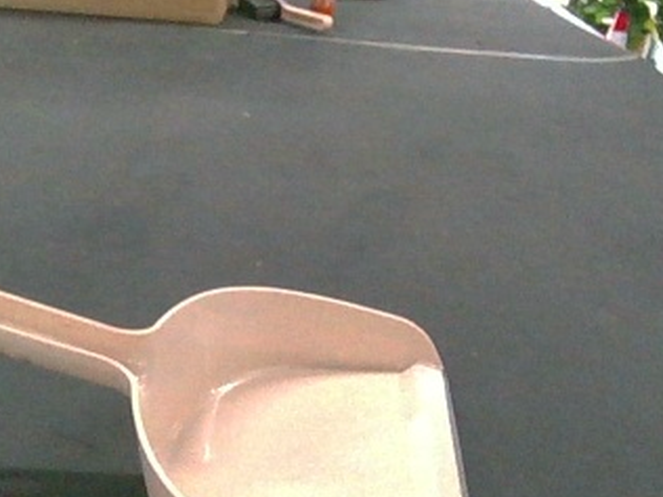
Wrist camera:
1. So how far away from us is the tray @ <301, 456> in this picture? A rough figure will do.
Its depth is about 17 in.
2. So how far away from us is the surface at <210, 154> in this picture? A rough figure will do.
Its depth is about 34 in.
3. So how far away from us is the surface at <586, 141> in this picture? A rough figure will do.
Its depth is about 41 in.
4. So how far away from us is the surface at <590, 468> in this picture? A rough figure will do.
Its depth is about 18 in.
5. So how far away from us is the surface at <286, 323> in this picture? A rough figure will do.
Its depth is about 19 in.
